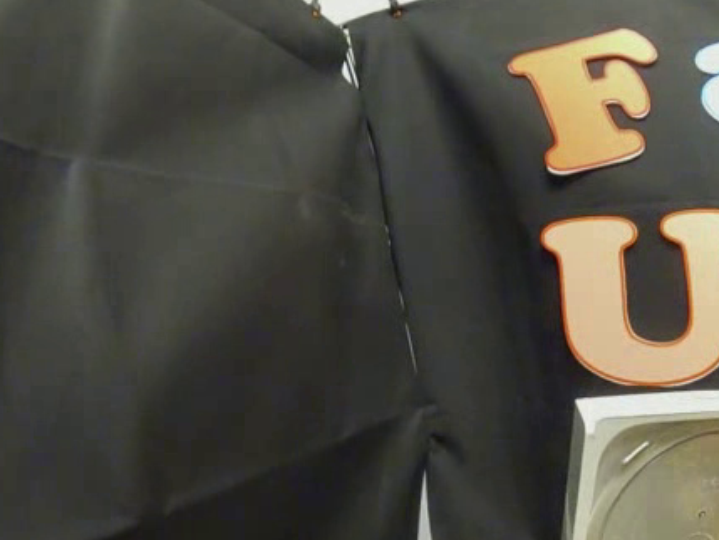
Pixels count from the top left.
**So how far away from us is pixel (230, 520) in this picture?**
51.3 centimetres

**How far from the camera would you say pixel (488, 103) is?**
101.5 centimetres

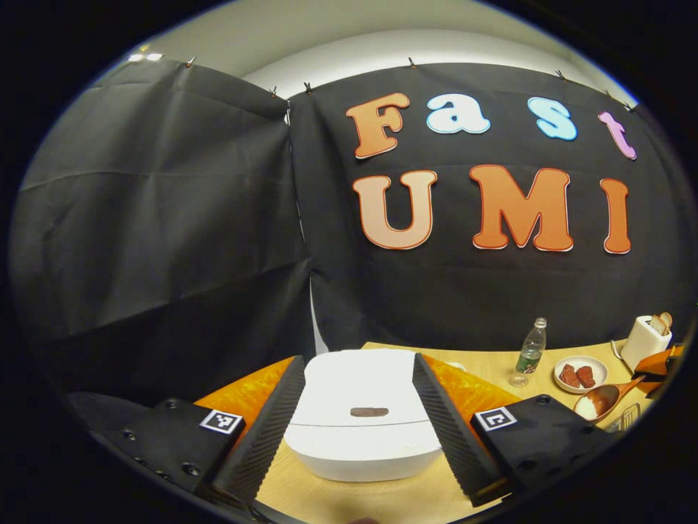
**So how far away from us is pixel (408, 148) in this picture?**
74.0 centimetres

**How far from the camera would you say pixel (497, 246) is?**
63.7 centimetres

